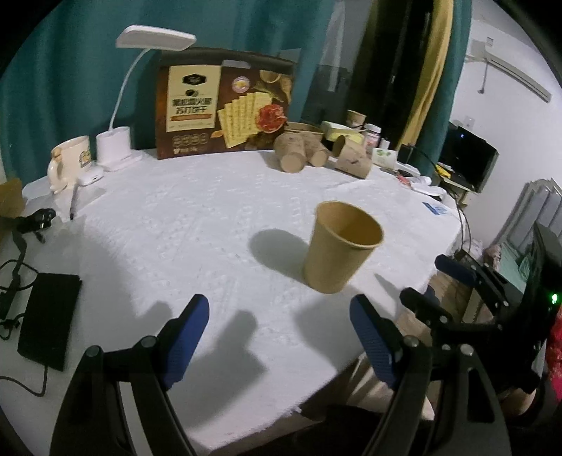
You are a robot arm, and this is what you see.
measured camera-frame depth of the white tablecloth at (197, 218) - 28 centimeters
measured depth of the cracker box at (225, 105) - 41 centimeters
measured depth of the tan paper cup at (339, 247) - 18 centimeters
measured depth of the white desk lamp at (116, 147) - 34 centimeters
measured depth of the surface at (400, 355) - 7 centimeters
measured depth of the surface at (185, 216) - 28 centimeters
